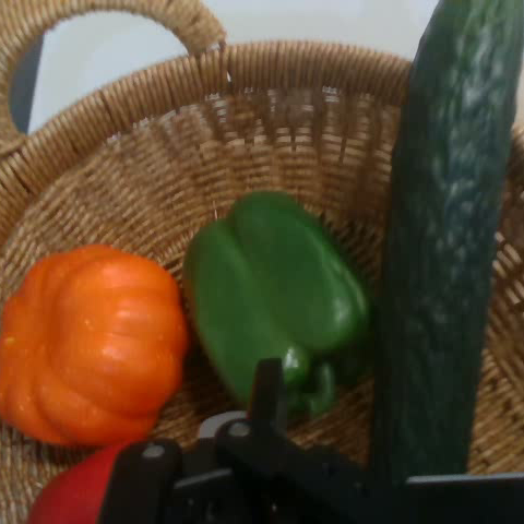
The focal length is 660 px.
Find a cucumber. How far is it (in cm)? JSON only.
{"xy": [459, 111], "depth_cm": 20.6}
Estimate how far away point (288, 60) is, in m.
0.264
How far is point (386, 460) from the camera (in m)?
0.210
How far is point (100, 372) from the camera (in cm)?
22.8
